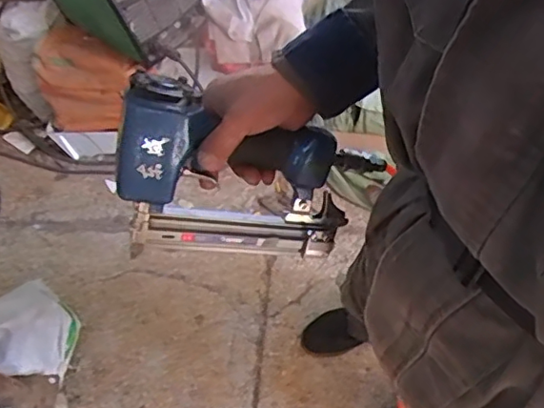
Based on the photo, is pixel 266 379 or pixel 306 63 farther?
pixel 266 379

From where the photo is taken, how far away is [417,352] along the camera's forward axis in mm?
468

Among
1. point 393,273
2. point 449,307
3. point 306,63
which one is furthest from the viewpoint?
point 306,63

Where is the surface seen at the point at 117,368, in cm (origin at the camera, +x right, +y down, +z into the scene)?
(-37.5, 40.4, 143.8)

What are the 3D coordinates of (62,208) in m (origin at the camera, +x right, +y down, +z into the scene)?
(-0.603, 0.011, 1.694)

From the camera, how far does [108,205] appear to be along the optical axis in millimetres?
1683

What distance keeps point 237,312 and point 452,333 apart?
1.119 meters

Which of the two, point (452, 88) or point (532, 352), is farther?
point (532, 352)

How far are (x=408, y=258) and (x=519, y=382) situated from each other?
0.363ft

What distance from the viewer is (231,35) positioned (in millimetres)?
1579

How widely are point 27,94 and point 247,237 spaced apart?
4.519 ft

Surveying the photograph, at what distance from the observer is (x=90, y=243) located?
5.230 feet

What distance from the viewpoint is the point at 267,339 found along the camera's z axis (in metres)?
1.419

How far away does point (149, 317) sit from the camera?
1.489 metres

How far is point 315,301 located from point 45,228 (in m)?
0.804

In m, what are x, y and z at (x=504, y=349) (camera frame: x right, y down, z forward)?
(0.149, 0.093, 0.350)

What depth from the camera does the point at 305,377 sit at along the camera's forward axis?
136.7 cm

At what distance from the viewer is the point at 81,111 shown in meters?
1.559

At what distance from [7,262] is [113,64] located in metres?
0.625

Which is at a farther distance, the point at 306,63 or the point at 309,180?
the point at 309,180

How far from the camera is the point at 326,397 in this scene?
133.6 cm

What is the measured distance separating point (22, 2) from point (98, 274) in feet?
2.647

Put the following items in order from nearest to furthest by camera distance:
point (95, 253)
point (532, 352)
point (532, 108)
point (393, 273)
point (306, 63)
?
point (532, 108)
point (532, 352)
point (393, 273)
point (306, 63)
point (95, 253)
